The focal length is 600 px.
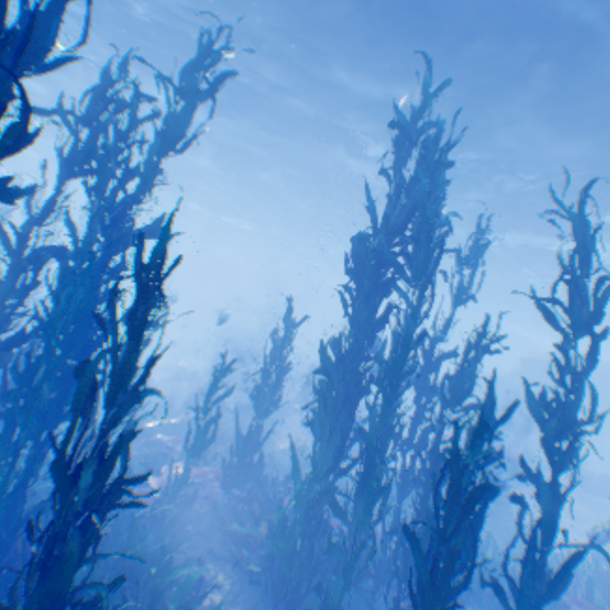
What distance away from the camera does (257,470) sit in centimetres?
1254

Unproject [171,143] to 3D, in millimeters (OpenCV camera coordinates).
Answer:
(-1925, -2407, 8818)

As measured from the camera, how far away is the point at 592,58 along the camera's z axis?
43.4 feet

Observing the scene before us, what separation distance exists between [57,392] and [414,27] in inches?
463

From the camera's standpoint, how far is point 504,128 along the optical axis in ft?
59.3

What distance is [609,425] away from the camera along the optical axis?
33.8 meters

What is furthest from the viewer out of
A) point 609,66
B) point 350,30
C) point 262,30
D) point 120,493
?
point 262,30

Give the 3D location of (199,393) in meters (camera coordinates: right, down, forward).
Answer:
(-3.97, 3.33, 23.91)

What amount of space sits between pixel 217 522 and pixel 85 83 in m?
22.7

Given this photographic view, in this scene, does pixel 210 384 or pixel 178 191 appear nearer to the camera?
pixel 210 384

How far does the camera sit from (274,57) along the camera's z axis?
1837cm

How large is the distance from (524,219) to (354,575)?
20.5 meters

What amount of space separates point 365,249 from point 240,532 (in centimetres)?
491

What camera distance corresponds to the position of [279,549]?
863 centimetres

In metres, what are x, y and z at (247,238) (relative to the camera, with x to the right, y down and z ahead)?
(-5.06, -6.38, 55.88)

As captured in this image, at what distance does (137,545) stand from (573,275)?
272 inches

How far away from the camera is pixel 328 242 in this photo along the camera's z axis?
45.7 metres

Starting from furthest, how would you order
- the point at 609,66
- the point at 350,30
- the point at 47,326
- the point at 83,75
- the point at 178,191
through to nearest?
the point at 178,191 > the point at 83,75 > the point at 350,30 > the point at 609,66 > the point at 47,326

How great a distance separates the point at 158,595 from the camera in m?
7.35

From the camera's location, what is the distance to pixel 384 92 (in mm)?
18333

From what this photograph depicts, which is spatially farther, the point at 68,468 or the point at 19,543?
the point at 19,543

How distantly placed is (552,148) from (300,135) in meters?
10.4

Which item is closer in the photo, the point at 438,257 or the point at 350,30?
the point at 438,257
